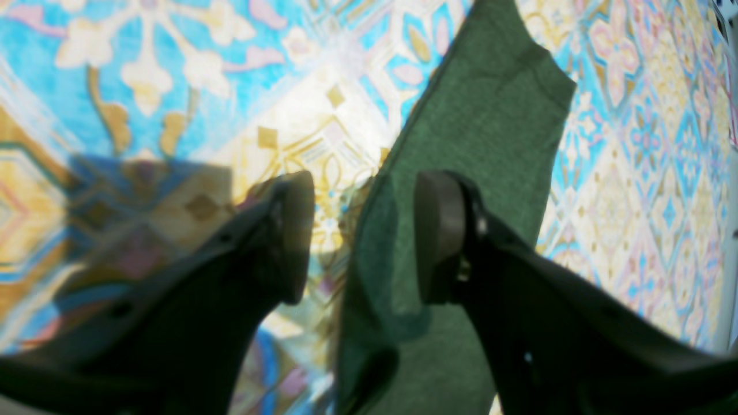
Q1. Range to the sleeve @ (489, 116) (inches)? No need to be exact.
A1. Approximately 7 in

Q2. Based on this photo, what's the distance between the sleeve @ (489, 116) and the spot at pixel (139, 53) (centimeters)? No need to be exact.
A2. Approximately 16 cm

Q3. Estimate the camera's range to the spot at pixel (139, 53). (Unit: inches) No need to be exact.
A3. Approximately 4 in

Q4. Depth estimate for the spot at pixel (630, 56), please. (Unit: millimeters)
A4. Approximately 271 mm

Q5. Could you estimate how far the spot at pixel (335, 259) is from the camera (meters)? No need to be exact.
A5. Approximately 0.13 m

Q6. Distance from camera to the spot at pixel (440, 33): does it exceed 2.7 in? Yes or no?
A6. Yes

